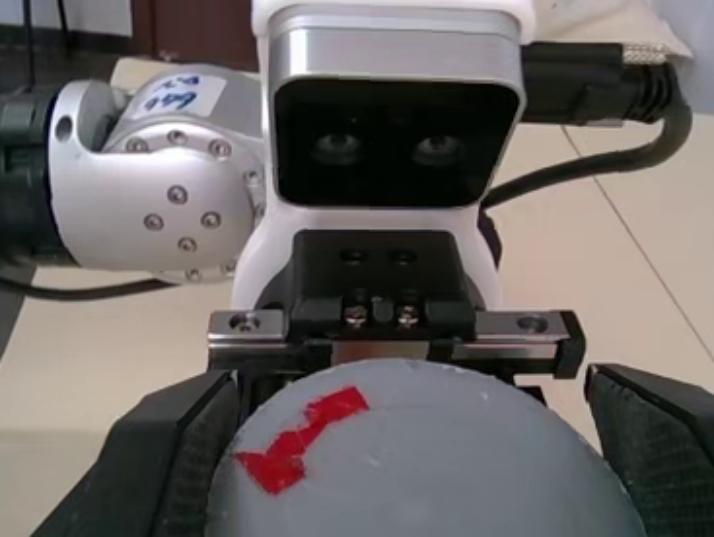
### Determine whether point x=374, y=314 is positioned farther from the camera than point x=321, y=32. Format: JSON
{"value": true}

### How long would a straight line from point x=127, y=152 to point x=374, y=314 be, in centimetres? Format: JSON
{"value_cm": 10.4}

### I'm trying to figure out if point x=292, y=111 or point x=664, y=479 is closer to the camera. Which? Format: JSON
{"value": "point x=664, y=479"}

### Would point x=557, y=337 be farther from the viewpoint than point x=127, y=152? Format: JSON
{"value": false}

### Using depth, how far is point x=292, y=111 from point x=664, y=479, in centimetres? Format: JSON
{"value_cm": 8.0}

### So how far away from us is point x=286, y=26 in this picture, in centimetres? Format: JSON
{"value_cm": 12.4}

